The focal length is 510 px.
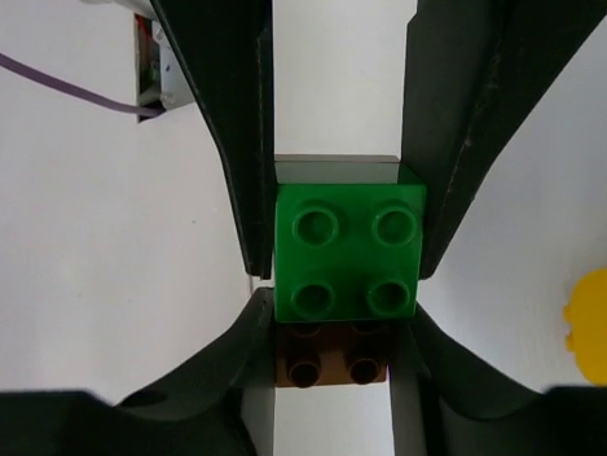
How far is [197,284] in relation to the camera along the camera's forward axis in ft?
1.495

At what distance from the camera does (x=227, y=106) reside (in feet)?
0.274

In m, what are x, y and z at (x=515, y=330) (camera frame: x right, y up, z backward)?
(0.129, -0.063, -0.301)

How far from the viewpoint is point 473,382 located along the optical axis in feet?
0.259

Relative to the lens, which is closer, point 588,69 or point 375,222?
point 375,222

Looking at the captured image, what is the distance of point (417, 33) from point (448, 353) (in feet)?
0.239

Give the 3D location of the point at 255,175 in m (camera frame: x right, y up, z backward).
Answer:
(-0.009, 0.010, -0.096)

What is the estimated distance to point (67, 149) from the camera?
0.586 meters

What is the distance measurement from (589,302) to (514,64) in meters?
0.220

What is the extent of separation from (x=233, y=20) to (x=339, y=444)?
1.156 feet

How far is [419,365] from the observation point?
0.095m

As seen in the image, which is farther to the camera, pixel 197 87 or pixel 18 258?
pixel 18 258

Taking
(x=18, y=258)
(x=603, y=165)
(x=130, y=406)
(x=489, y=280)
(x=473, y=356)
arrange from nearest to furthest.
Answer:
(x=130, y=406) → (x=473, y=356) → (x=603, y=165) → (x=489, y=280) → (x=18, y=258)

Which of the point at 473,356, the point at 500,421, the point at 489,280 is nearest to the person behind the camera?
the point at 500,421

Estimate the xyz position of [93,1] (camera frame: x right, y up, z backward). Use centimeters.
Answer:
(-16.5, 17.9, -41.4)

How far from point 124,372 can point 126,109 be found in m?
0.249

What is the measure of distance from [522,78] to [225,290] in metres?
0.377

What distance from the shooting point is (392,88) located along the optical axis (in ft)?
1.176

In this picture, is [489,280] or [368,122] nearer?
[489,280]

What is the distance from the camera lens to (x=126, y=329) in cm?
50.8

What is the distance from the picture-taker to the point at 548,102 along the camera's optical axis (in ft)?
0.972

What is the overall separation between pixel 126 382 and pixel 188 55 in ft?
1.596

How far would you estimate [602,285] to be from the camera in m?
0.251
